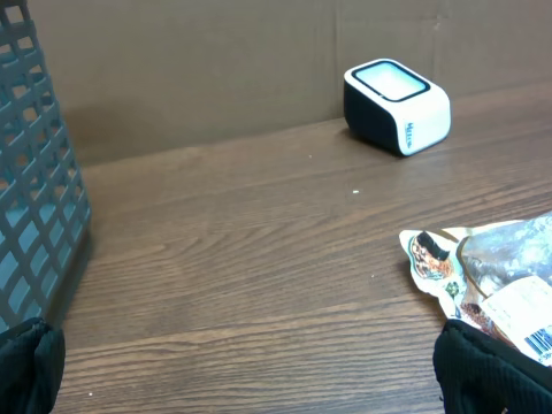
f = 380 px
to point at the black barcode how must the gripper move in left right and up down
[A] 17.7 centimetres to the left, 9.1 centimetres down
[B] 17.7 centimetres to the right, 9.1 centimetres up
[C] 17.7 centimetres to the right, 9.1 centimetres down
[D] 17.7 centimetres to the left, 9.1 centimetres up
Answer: C
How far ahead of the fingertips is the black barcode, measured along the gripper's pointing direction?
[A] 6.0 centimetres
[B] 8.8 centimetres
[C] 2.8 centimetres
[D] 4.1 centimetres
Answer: B
